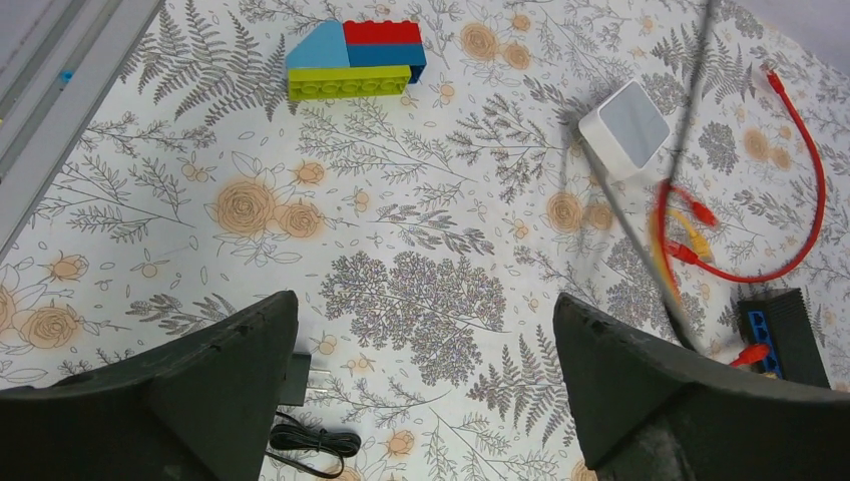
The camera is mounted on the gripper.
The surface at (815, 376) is 27 millimetres above the tabletop.
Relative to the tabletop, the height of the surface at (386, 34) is 31 millimetres.
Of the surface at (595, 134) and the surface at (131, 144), the surface at (131, 144) is lower.
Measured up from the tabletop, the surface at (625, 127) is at 35 millimetres.
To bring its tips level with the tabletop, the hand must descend 196 millimetres.
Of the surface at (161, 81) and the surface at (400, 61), the surface at (400, 61) is higher.
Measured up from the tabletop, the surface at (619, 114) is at 35 millimetres.
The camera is 340 millimetres above the tabletop.
